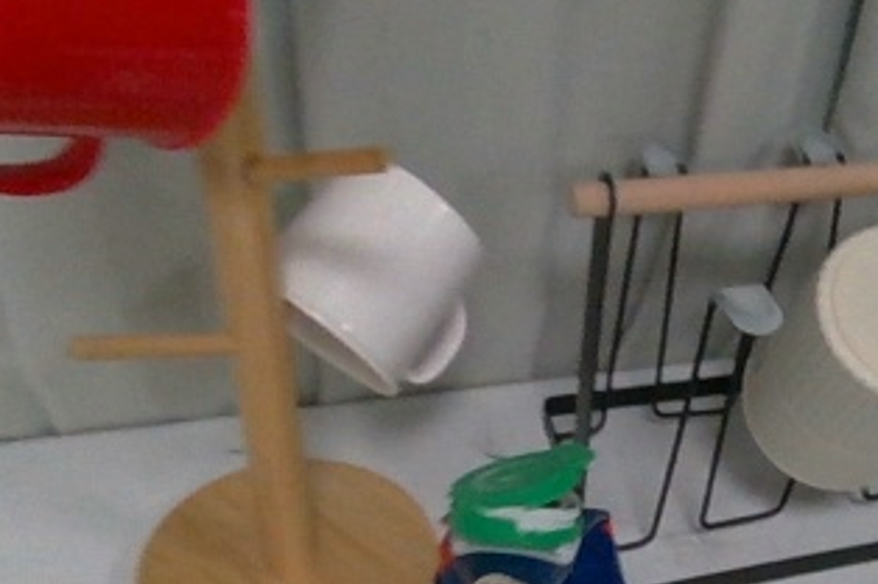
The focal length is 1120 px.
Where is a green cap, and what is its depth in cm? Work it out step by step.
Pixel: (507, 507)
Endpoints: (451, 490), (574, 498)
Apparent size = √((574 - 451)² + (498 - 490)²) = 123 px
Real size ≈ 2.9 cm
Depth = focal length · real size / apparent size = 1120 · 2.9 / 123 = 26.4 cm
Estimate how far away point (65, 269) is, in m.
0.447
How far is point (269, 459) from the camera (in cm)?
42.4
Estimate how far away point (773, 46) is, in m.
0.471
